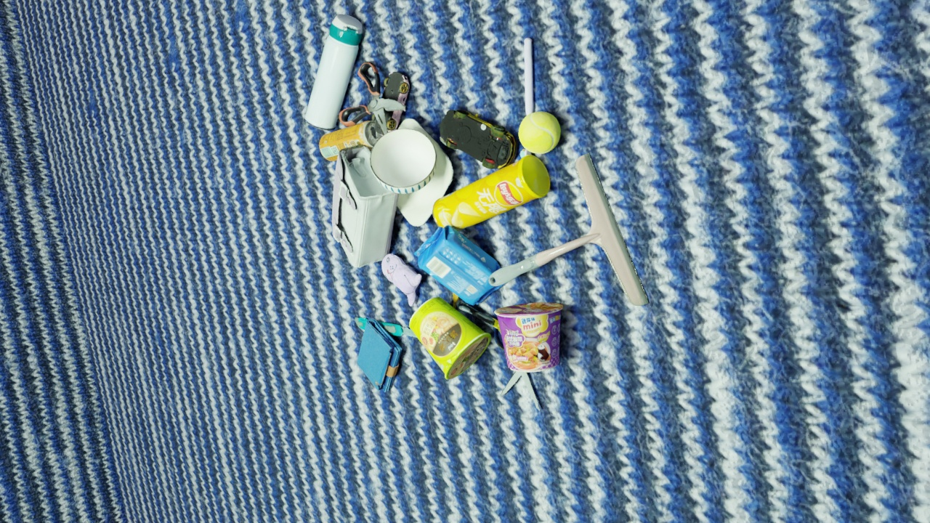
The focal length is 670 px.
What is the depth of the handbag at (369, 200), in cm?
130.1
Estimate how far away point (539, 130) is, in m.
1.008
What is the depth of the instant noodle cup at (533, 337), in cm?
108.6
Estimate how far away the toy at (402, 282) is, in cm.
132.5
